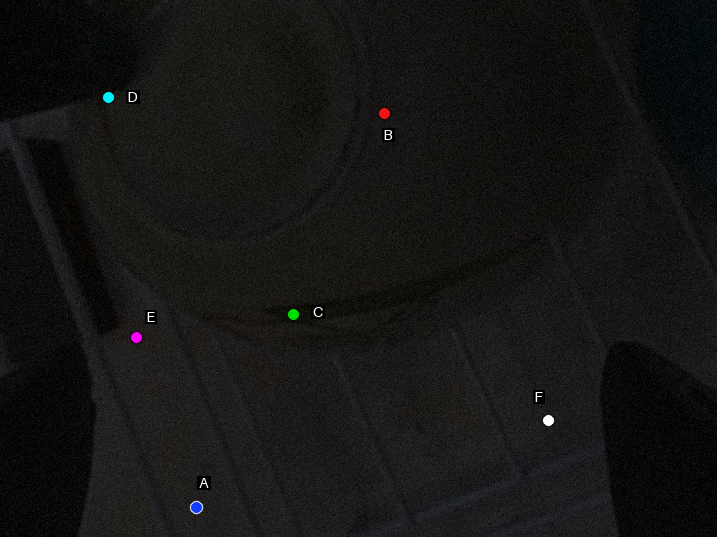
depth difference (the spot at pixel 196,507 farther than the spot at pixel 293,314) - 0.11 metres
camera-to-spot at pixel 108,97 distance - 0.22 metres
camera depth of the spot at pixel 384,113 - 0.21 metres
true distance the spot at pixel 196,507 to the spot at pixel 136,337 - 0.05 metres
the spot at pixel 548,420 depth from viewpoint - 0.29 metres
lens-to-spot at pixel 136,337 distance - 0.33 metres
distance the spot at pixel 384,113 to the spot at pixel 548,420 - 0.11 metres
